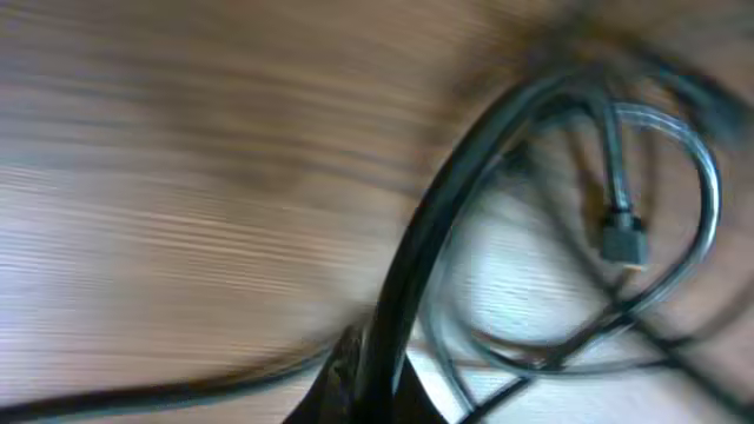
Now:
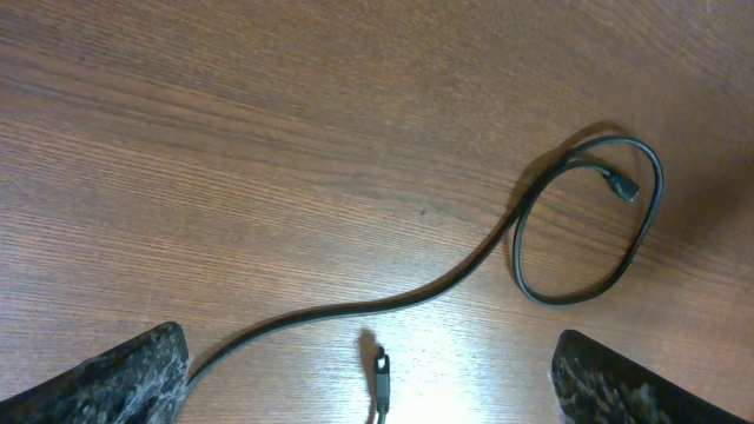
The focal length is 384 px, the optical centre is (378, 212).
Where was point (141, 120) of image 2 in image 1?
out of view
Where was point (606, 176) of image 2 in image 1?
[669, 91]
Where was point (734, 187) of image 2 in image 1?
out of view
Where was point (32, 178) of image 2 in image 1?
out of view
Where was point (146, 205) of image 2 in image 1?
out of view
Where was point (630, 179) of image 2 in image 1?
[731, 97]
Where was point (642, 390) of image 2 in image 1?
on the gripper
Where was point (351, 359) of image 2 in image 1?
out of view
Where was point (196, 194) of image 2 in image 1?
out of view
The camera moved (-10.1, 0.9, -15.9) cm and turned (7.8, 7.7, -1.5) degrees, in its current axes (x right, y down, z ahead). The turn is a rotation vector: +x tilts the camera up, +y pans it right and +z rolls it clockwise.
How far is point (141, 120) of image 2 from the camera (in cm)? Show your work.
Same point in image 1: out of view, so can't triangulate
Depth by eye: about 19.7 cm
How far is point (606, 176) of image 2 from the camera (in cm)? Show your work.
Same point in image 1: (669, 91)
Lens distortion: small
Corrected for the turn = (669, 91) rotated by (-7.8, -7.7, 1.5) degrees = (590, 160)
Parallax in x = 590 - 606 = -16 px
Pixels from centre = 590 - 378 = 212 px
Depth = (focal length * move right - pixels from centre * move ahead) / parallax = (384 * (-10.1) - 212 * (-15.9)) / (-16) = (-3878.4 - (-3370.8)) / (-16) = -507.6 / (-16) = 31.7 cm
